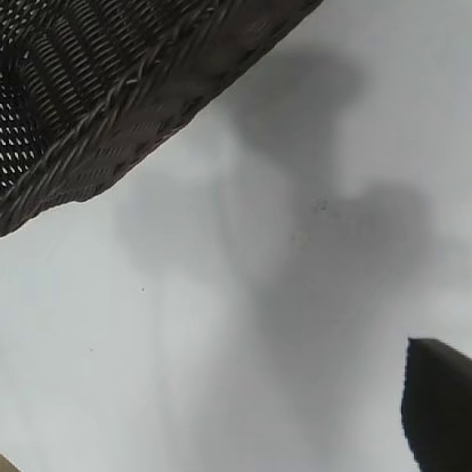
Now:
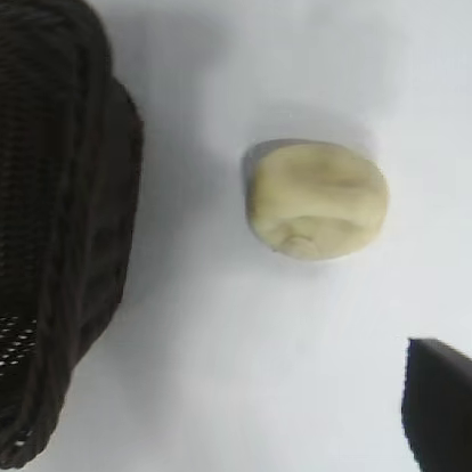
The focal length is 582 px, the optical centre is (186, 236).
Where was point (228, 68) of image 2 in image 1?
out of view
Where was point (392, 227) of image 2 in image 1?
out of view
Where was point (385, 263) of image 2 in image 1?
out of view
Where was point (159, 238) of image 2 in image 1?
[365, 263]
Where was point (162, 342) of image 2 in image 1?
[349, 379]
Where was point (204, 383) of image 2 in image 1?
[393, 436]
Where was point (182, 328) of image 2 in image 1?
[377, 369]
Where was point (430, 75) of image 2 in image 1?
out of view
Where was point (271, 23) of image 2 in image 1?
out of view
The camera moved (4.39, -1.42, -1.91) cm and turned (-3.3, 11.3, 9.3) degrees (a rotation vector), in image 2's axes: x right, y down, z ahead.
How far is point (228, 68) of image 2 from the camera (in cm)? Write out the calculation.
Same point in image 1: out of view, so can't triangulate
Depth ≈ 29.2 cm
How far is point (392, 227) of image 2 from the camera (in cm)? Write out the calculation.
Same point in image 1: out of view, so can't triangulate
Depth ≈ 28.2 cm
